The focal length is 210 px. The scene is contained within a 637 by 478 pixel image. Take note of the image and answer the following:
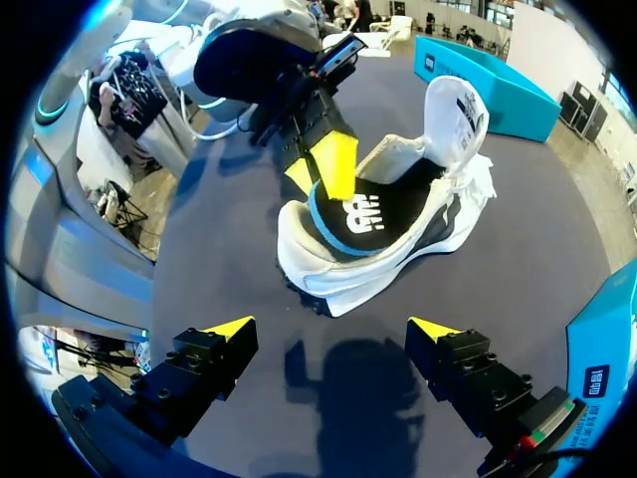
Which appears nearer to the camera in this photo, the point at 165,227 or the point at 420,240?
the point at 420,240

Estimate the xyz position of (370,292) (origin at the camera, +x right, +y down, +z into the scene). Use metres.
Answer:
(0.038, 0.048, 0.204)

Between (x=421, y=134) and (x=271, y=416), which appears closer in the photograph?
(x=271, y=416)

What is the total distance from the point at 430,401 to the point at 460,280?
0.140 meters

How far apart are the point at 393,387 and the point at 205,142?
23.06 inches

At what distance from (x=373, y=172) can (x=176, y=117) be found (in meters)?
1.726

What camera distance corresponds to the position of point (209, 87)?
0.341 feet

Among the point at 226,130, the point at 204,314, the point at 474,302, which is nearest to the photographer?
the point at 474,302

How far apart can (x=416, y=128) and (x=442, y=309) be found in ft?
1.029

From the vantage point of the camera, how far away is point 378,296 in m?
0.213

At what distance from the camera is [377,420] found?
0.154 metres

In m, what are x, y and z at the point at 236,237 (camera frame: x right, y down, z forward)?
(-0.131, -0.010, 0.266)

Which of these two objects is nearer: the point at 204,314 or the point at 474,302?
the point at 474,302

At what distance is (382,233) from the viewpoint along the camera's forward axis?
0.139 m

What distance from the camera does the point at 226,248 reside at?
26.0cm

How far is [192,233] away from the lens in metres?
0.281

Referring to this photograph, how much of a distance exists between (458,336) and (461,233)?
17.0 cm

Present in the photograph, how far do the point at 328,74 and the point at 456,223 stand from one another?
0.182 meters

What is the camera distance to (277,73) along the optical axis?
11.9 centimetres

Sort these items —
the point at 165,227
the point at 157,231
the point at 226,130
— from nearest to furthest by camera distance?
the point at 165,227 → the point at 226,130 → the point at 157,231

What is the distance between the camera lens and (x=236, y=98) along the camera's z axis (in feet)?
0.419

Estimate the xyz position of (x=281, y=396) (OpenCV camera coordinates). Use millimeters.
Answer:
(-55, 162, 176)

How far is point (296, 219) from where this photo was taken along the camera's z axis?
0.411ft
